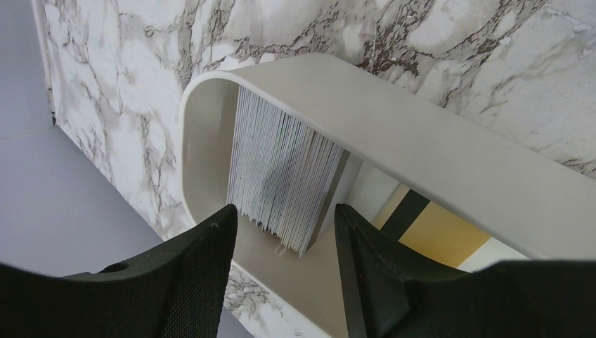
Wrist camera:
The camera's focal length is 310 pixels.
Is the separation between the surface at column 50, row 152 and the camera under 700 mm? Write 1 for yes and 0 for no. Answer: 1
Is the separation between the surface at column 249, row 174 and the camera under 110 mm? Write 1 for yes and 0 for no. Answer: 0
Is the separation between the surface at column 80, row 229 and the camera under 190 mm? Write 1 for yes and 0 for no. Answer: 0
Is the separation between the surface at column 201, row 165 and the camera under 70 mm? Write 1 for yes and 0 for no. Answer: 0
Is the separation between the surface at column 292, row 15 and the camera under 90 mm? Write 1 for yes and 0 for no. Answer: 0
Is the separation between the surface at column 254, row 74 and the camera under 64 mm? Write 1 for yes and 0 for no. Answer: 0
